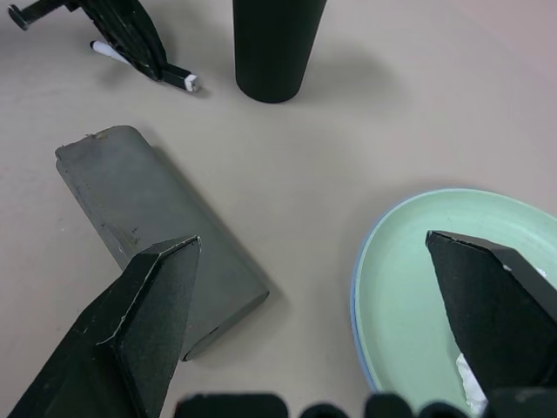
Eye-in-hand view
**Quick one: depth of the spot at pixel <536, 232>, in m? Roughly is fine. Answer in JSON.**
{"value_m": 0.25}

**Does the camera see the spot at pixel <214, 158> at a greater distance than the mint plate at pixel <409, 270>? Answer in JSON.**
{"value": true}

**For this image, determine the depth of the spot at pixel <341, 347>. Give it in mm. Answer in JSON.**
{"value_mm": 205}

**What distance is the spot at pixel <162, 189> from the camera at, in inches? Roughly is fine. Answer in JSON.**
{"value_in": 9}

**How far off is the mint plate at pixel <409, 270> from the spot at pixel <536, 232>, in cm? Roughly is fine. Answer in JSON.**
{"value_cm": 11}

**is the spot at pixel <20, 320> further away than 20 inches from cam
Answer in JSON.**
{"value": false}

